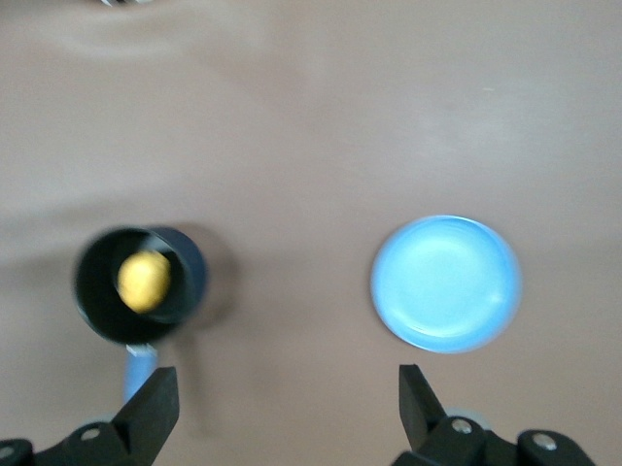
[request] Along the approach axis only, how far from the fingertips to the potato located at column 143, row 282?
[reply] about 38.0cm
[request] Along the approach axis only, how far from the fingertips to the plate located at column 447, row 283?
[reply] about 37.7cm
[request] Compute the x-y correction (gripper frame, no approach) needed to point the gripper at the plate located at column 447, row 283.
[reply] right by 21.0cm and down by 5.6cm
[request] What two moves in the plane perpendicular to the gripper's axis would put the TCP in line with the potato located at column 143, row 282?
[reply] left by 23.3cm and down by 5.3cm
